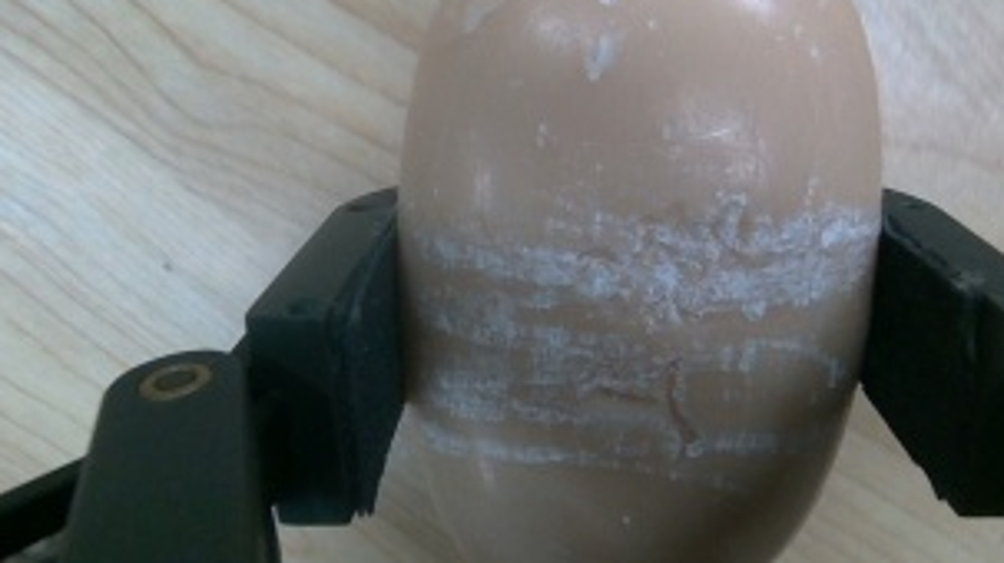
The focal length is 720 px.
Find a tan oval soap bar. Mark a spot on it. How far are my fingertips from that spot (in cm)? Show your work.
Where the fingertips would meet: at (645, 270), depth ≈ 11.2 cm
Tan oval soap bar: at (641, 190), depth ≈ 6.7 cm
Forward = object depth - fingertip depth = 6.7 - 11.2 = -4.5 cm
Right of the fingertips ≈ -0.4 cm
Down from the fingertips ≈ -1.1 cm
Distance = √(forward² + right² + down²) = √((-4.5)² + (-0.4)² + (-1.1)²) = 4.6 cm
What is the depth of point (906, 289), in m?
0.079
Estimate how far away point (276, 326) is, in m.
0.064
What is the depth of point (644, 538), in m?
0.077
